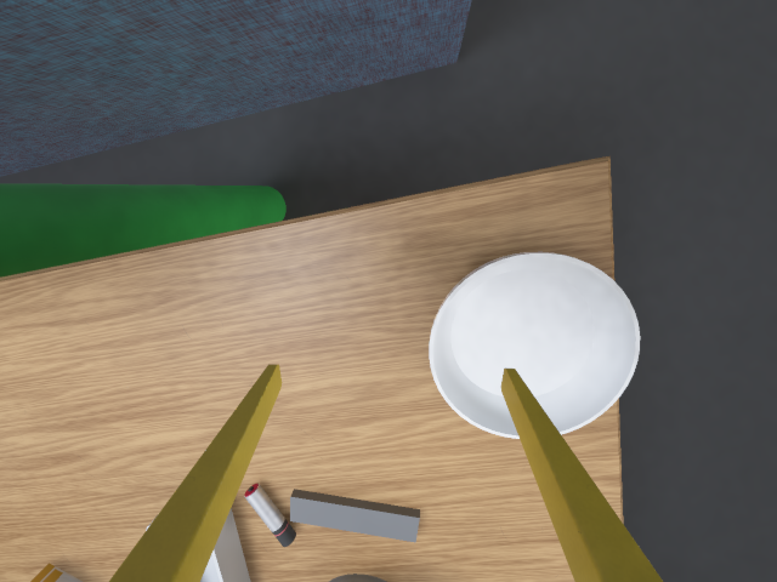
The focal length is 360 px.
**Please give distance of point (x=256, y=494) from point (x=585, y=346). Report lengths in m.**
0.21

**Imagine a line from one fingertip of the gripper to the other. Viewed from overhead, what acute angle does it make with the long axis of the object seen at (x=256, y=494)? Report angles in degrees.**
59

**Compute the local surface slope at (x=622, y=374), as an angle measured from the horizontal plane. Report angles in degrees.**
81

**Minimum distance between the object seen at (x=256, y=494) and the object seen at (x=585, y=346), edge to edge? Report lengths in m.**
0.14

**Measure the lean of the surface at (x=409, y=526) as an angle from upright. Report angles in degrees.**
90

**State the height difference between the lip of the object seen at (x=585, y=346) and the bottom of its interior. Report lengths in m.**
0.02

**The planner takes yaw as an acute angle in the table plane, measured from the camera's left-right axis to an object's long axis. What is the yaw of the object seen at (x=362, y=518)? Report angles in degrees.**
6

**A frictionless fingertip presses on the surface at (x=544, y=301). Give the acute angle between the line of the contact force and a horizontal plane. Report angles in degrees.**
90

